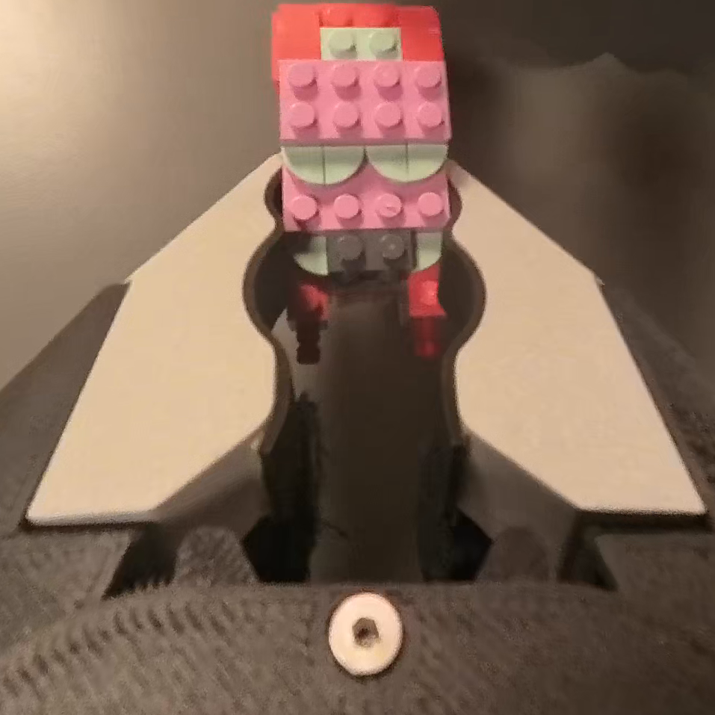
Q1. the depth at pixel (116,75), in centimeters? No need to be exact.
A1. 17 cm

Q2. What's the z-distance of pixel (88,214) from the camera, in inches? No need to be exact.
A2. 6 in

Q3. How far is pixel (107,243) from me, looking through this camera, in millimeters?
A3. 162 mm

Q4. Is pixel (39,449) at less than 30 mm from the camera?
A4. nope

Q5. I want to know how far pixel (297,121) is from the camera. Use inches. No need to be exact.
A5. 4 in

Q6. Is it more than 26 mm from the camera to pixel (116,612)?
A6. yep

